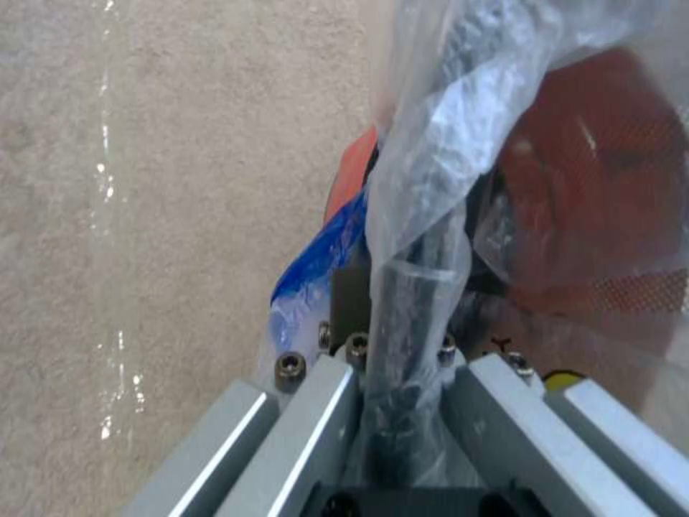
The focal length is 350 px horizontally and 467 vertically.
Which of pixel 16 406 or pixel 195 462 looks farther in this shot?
pixel 16 406

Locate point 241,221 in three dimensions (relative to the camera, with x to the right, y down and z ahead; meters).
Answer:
(-0.118, -0.028, 0.393)

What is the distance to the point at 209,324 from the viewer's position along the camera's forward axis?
375 millimetres

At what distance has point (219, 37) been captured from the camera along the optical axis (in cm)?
40.7

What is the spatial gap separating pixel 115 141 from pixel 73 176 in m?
0.05

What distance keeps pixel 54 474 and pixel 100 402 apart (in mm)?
62

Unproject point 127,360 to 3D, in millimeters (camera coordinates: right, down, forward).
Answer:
(-225, 81, 354)

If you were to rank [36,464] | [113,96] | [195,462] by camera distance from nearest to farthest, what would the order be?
[195,462] < [36,464] < [113,96]

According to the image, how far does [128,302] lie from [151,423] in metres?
0.10

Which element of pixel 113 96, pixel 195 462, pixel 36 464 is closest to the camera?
pixel 195 462

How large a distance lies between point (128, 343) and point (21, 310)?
100mm

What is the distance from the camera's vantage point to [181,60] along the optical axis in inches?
15.54

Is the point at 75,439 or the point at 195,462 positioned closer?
the point at 195,462

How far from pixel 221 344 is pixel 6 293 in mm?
206

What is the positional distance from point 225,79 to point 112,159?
138mm

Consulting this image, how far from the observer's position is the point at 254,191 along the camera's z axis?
399 mm

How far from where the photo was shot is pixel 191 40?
39.9cm

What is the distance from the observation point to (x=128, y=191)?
1.211 feet

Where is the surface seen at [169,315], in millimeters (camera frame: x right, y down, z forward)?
(-188, 48, 367)

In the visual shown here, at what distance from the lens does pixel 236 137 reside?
0.40 meters

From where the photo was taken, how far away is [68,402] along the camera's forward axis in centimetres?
33.9

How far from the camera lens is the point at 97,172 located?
36.4cm

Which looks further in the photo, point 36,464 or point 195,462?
point 36,464
